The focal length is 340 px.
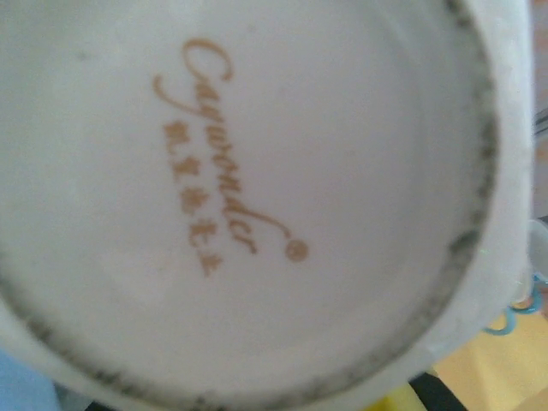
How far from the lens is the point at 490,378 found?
0.461 m

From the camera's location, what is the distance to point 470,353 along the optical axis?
1.516ft

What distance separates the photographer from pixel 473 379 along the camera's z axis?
449 millimetres

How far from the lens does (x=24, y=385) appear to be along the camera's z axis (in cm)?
23.6

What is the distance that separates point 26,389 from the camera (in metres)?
0.235

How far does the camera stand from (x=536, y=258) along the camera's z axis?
1.491ft

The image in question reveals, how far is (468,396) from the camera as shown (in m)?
0.436

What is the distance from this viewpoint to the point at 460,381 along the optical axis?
439 mm
